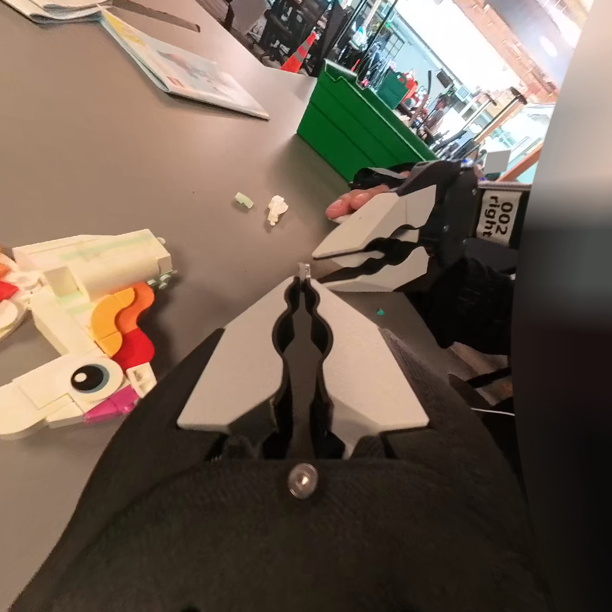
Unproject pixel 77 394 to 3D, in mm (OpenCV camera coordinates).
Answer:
(-80, 31, 90)

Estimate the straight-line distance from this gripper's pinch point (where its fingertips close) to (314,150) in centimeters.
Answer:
39.3

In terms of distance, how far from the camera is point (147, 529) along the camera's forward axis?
44 mm

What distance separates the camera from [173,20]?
40.2 cm

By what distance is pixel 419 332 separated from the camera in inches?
12.26

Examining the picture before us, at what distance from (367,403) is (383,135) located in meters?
0.440

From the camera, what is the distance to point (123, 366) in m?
0.105

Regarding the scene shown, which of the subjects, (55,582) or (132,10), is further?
(132,10)

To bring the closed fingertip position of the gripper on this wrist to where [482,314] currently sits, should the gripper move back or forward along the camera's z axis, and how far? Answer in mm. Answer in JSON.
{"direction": "forward", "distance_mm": 159}

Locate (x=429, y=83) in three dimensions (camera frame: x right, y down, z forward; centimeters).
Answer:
(180.6, -325.9, 376.3)

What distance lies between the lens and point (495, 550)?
0.042 meters

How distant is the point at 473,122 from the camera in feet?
14.879

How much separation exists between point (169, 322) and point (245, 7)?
4.740 meters

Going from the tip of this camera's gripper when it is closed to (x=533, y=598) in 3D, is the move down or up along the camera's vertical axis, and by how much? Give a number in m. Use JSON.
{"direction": "down", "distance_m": 0.058}

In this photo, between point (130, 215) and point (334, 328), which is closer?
point (334, 328)

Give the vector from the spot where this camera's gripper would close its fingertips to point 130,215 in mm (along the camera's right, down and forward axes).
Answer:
(-117, -45, 19)

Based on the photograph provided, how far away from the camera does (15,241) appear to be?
12.6 cm

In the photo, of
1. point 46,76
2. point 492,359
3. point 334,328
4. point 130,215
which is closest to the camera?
point 334,328

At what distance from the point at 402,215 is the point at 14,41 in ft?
1.045

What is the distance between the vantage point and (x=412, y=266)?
0.192 metres

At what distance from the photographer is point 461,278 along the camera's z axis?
308mm

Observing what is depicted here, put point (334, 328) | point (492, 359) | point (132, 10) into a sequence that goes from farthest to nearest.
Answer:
point (492, 359)
point (132, 10)
point (334, 328)

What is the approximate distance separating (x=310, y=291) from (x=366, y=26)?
6650 millimetres

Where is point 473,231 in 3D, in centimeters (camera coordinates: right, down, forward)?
(14.5, -6.5, 22.3)

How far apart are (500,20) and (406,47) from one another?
1455 millimetres

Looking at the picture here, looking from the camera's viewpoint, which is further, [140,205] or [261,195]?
[261,195]

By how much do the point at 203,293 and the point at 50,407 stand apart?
96 mm
